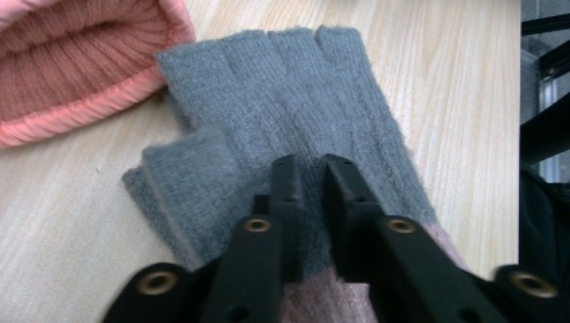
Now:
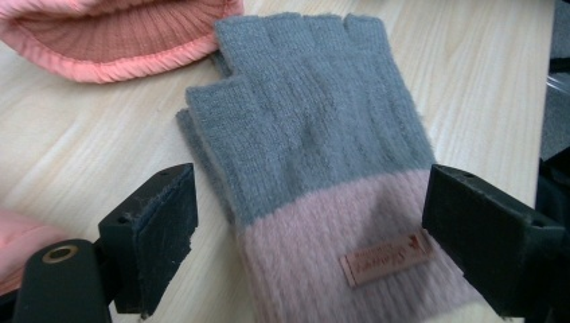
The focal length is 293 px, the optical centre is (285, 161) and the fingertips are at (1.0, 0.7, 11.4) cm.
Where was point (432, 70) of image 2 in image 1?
[412, 83]
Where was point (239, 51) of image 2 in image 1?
[196, 92]
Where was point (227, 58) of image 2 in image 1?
[182, 102]
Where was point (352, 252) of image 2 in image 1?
out of view
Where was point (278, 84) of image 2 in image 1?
[251, 131]
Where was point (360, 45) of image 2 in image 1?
[338, 65]
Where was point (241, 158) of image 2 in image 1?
[221, 240]
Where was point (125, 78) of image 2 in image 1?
[42, 138]
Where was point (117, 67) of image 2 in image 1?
[28, 126]
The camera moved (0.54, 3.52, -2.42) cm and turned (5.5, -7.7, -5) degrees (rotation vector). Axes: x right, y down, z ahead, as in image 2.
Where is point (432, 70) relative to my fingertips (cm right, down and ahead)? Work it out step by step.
In image 1: (412, 83)
Lens distortion: small
Without the rotation = (412, 83) rotated by (-5.5, 7.7, 5) degrees = (464, 122)
Disparity in y = 122 - 70 = 52 px
Pixels from centre = 122 - 161 = -39 px
Depth = (focal length * move down - pixels from centre * move ahead) / disparity = (293 * 3.52 - (-39) * (-2.42)) / 52 = (1031.36 - 94.38) / 52 = 936.98 / 52 = 18.0 cm
Right of the camera = (x - centre x) * depth / focal length = (432 - 285) * 18.0 / 293 = 9.0 cm
Down from the camera = (y - centre y) * depth / focal length = (70 - 161) * 18.0 / 293 = -5.6 cm
From the fingertips = (right, down, depth) - fingertips = (9.0, -5.6, 18.0) - (1.0, 0.7, 11.4) = (8.0, -6.3, 6.6) cm
Between the fingers? no
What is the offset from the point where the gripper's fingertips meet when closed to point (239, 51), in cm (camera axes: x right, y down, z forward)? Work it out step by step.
In image 1: (196, 92)
Lens distortion: small
Without the rotation = (196, 92) rotated by (-5.5, 7.7, 5) degrees = (244, 117)
Disparity in y = 117 - 51 = 66 px
Pixels from centre = 117 - 161 = -44 px
Depth = (focal length * move down - pixels from centre * move ahead) / disparity = (293 * 3.52 - (-44) * (-2.42)) / 66 = (1031.36 - 106.48) / 66 = 924.88 / 66 = 14.0 cm
Right of the camera = (x - centre x) * depth / focal length = (239 - 285) * 14.0 / 293 = -2.2 cm
Down from the camera = (y - centre y) * depth / focal length = (51 - 161) * 14.0 / 293 = -5.3 cm
From the fingertips = (right, down, depth) - fingertips = (-2.2, -5.3, 14.0) - (1.0, 0.7, 11.4) = (-3.2, -6.0, 2.6) cm
Between the fingers? no
